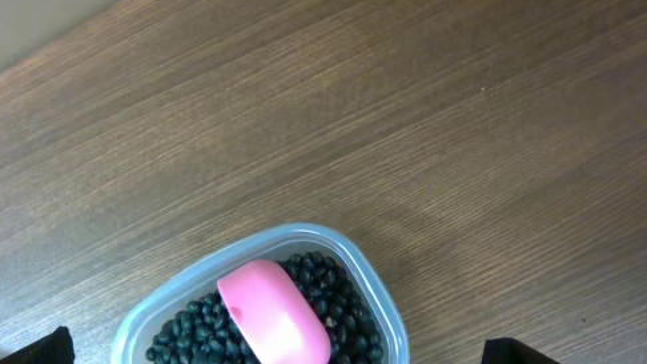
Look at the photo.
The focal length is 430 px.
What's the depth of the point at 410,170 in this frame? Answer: around 32.3 centimetres
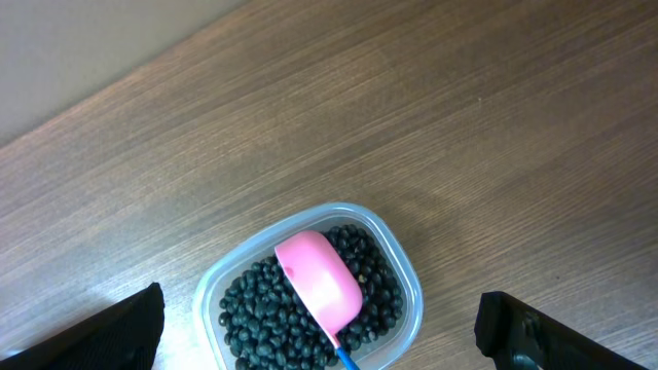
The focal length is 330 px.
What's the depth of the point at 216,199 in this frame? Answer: around 34.6 centimetres
